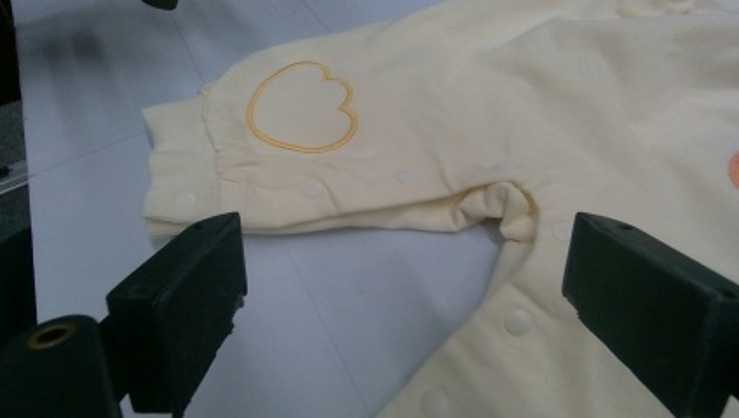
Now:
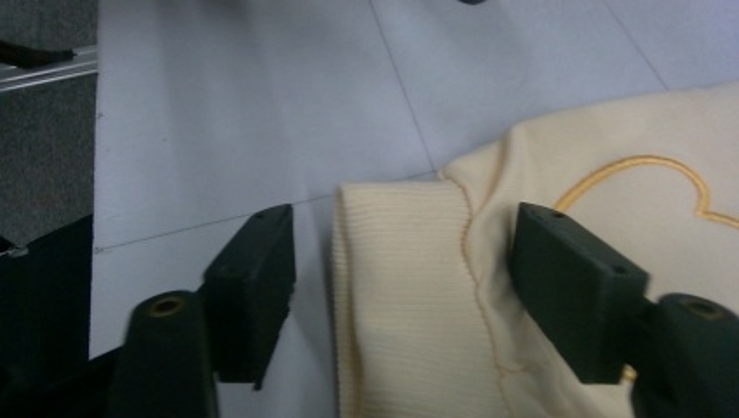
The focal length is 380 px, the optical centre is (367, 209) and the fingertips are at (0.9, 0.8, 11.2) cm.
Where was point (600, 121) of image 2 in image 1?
[276, 52]
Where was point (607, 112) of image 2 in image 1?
[281, 48]
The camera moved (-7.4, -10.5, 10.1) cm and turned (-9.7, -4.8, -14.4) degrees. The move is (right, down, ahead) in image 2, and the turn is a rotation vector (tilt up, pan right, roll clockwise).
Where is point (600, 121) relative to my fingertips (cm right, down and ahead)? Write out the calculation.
Same point in image 1: (276, 52)
Lens distortion: small
Without the rotation = (276, 52) rotated by (9.7, 4.8, 14.4) degrees = (355, -42)
Disparity in x = 355 - 600 = -245 px
Pixels from centre = 355 - 367 = -12 px
Depth = (focal length × move right - pixels from centre × move ahead) / disparity = (380 × (-7.4) - (-12) × 10.1) / (-245) = (-2812 - (-121.2)) / (-245) = -2690.8 / (-245) = 11.0 cm
Right of the camera = (x - centre x) × depth / focal length = (600 - 367) × 11.0 / 380 = 6.7 cm
Down from the camera = (y - centre y) × depth / focal length = (121 - 209) × 11.0 / 380 = -2.5 cm
Offset = (right, down, depth) - fingertips = (6.7, -2.5, 11.0) - (0.9, 0.8, 11.2) = (5.8, -3.3, -0.2) cm
Between the fingers? no
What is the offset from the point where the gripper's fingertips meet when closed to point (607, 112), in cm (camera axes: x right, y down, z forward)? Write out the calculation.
Same point in image 1: (281, 48)
Lens distortion: small
Without the rotation = (281, 48) rotated by (9.7, 4.8, 14.4) degrees = (362, -46)
Disparity in x = 362 - 607 = -245 px
Pixels from centre = 362 - 367 = -5 px
Depth = (focal length × move right - pixels from centre × move ahead) / disparity = (380 × (-7.4) - (-5) × 10.1) / (-245) = (-2812 - (-50.5)) / (-245) = -2761.5 / (-245) = 11.3 cm
Right of the camera = (x - centre x) × depth / focal length = (607 - 367) × 11.3 / 380 = 7.1 cm
Down from the camera = (y - centre y) × depth / focal length = (112 - 209) × 11.3 / 380 = -2.9 cm
Offset = (right, down, depth) - fingertips = (7.1, -2.9, 11.3) - (0.9, 0.8, 11.2) = (6.2, -3.7, 0.1) cm
Between the fingers? no
